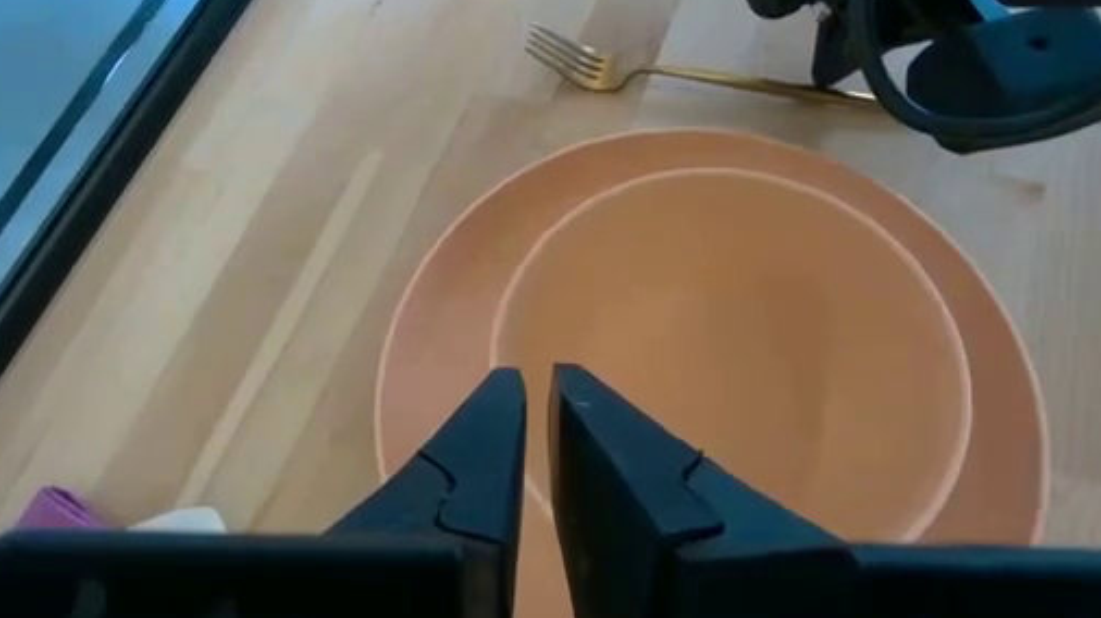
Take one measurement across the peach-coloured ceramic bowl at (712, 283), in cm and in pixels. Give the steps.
Physical size ≈ 14.9 cm
Edges: (500, 309), (966, 380)
Apparent size = √((966 − 500)² + (380 − 309)²) = 471 px
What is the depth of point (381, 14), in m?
0.455
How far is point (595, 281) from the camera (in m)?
0.287
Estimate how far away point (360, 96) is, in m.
0.425
